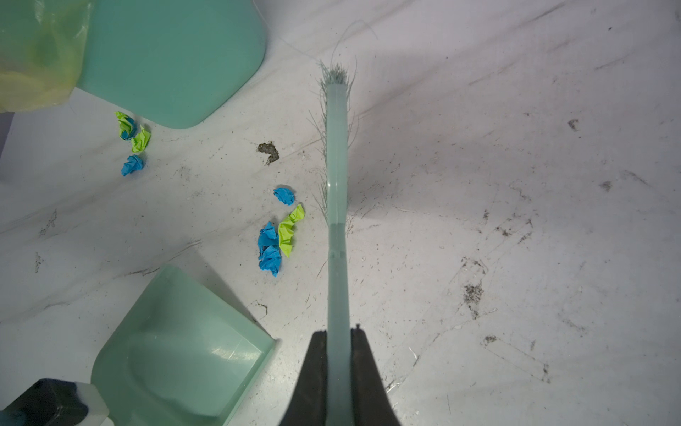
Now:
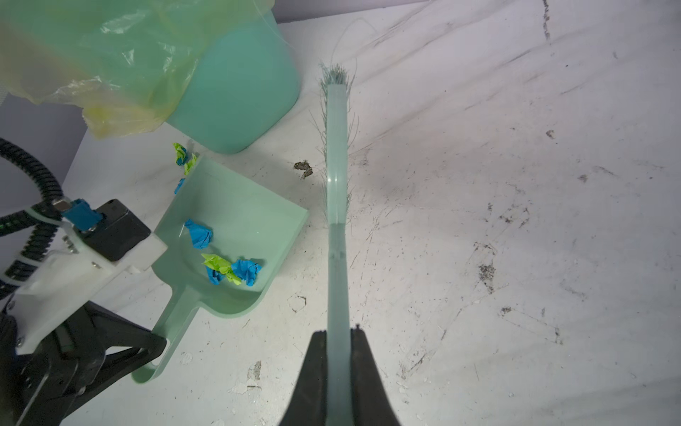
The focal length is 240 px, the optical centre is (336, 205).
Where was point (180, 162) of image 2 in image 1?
[125, 136]
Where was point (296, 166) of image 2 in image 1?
[260, 148]
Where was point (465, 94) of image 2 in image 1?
[472, 63]
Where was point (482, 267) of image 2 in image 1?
[468, 288]
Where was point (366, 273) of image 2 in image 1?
hidden
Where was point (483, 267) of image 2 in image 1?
[469, 287]
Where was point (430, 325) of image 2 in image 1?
[403, 348]
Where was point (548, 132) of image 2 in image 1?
[571, 122]
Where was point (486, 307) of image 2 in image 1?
[468, 334]
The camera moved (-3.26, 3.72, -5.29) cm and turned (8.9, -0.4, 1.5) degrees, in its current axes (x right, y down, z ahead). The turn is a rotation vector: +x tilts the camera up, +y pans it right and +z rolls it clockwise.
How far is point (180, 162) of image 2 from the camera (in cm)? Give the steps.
Same point in image 1: (125, 136)
Lens distortion: small
With the camera's turn undone = (125, 136) rotated by (-8.9, 0.4, -1.5) degrees = (133, 180)
Shift in x = 133 - 180 = -47 px
Pixels from centre = 133 - 336 = -203 px
Depth = (focal length * move right - pixels from centre * move ahead) / shift = (240 * (-3.26) - (-203) * (-5.29)) / (-47) = (-782.4 - 1073.87) / (-47) = -1856.27 / (-47) = 39.5 cm
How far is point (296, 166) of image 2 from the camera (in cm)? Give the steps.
Same point in image 1: (260, 148)
Lens distortion: small
With the camera's turn undone = (260, 148) rotated by (-8.9, 0.4, -1.5) degrees = (263, 188)
Shift in x = 263 - 296 = -33 px
Pixels from centre = 263 - 336 = -73 px
Depth = (focal length * move right - pixels from centre * move ahead) / shift = (240 * (-3.26) - (-73) * (-5.29)) / (-33) = (-782.4 - 386.17) / (-33) = -1168.57 / (-33) = 35.4 cm
